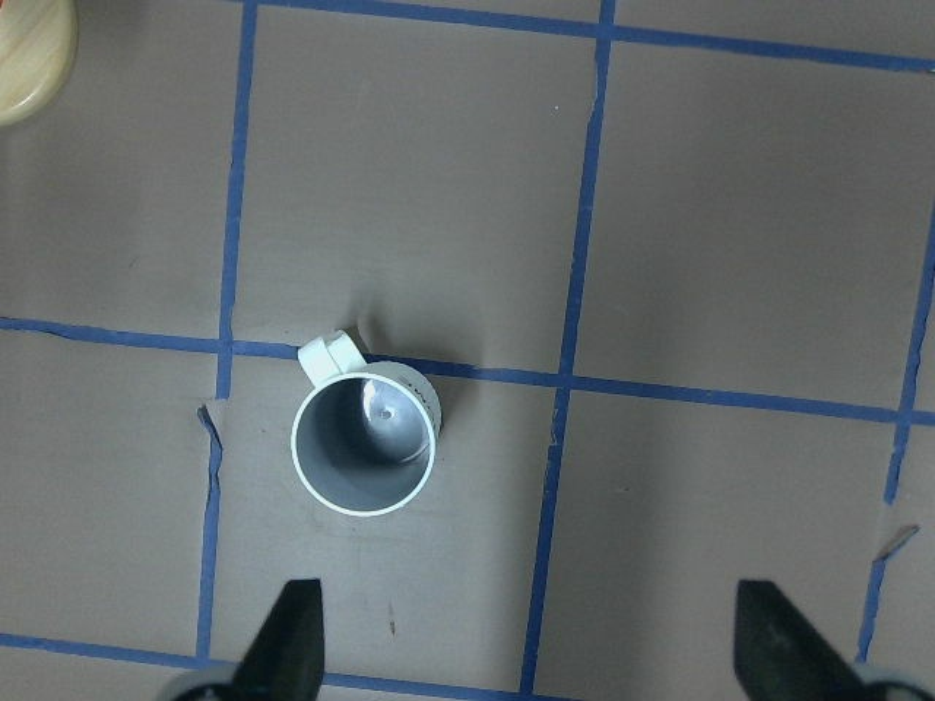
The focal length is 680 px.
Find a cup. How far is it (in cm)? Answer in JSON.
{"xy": [368, 422], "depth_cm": 47.9}
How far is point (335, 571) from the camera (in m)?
0.492
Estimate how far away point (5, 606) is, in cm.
49.7
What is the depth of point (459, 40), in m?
0.456
